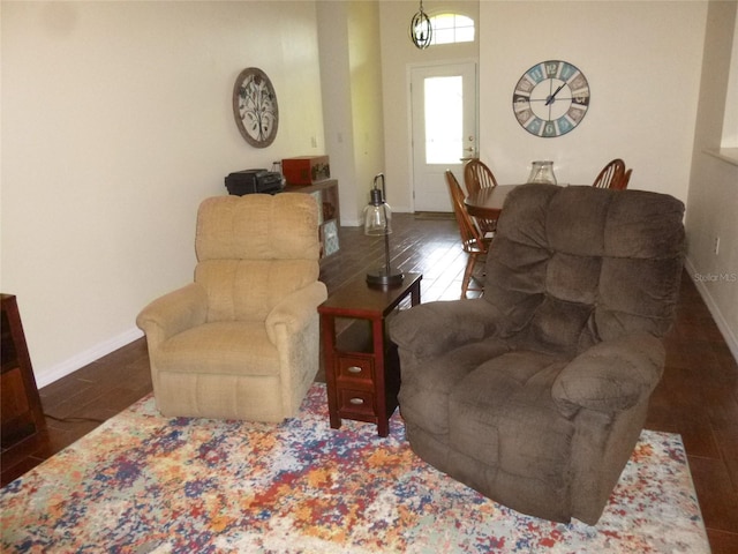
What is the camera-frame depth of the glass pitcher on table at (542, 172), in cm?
409.2
